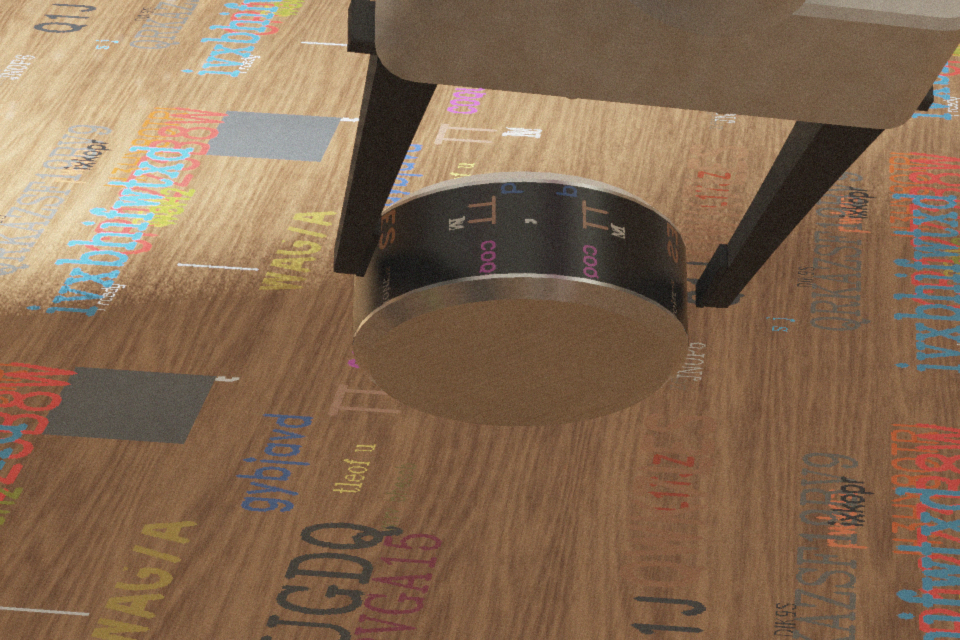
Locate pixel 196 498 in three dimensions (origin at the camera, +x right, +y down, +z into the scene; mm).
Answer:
(-93, 59, 1199)

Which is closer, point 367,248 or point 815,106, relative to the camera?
point 815,106

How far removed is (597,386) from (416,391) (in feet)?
0.152

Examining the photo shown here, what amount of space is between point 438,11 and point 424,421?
0.511 meters

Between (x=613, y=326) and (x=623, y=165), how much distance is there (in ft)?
2.151

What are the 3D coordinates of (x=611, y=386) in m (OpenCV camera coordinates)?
(0.034, 0.017, 0.935)

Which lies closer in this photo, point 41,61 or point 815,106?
point 815,106

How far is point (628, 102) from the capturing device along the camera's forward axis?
80.3cm

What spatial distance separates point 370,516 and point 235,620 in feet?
0.301

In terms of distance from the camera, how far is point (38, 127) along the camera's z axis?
5.177 feet

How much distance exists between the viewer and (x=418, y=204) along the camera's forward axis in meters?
0.905

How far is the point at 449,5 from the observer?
2.512 feet

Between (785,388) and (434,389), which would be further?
(785,388)

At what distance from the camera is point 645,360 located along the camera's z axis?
92.1 cm

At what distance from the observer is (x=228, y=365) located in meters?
1.315

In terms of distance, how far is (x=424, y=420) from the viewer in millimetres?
1270

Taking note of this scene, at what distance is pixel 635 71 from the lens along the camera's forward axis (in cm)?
79.1
